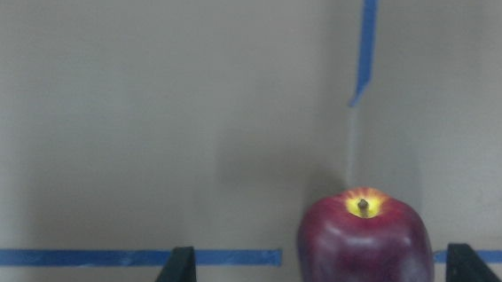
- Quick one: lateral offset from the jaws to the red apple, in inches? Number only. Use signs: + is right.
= +1.4
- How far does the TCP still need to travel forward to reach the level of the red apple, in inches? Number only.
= 3.3
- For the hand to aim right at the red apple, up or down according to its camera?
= down
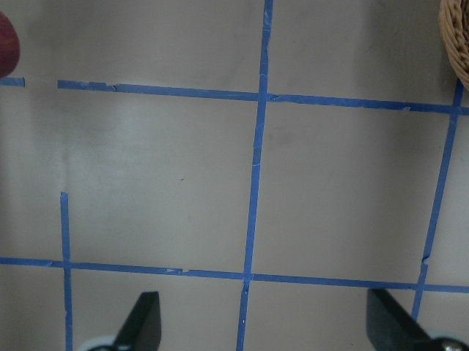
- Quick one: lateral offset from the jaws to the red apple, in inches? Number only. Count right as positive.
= -8.8
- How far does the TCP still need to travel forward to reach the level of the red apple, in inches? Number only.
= 6.8
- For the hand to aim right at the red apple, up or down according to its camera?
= up
